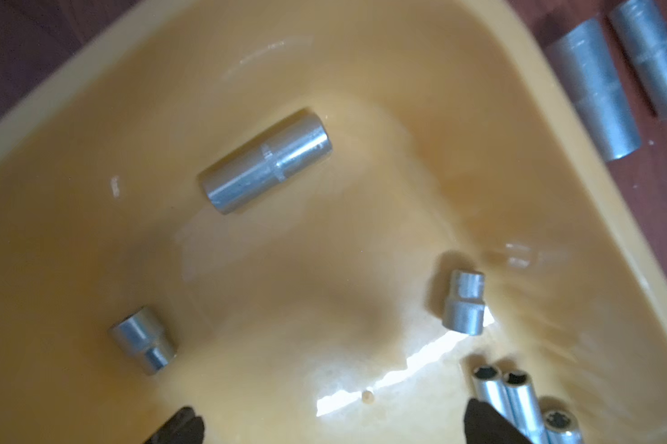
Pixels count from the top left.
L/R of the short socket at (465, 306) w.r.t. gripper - Right
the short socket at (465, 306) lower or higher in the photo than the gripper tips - Higher
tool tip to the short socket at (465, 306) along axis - 33 mm
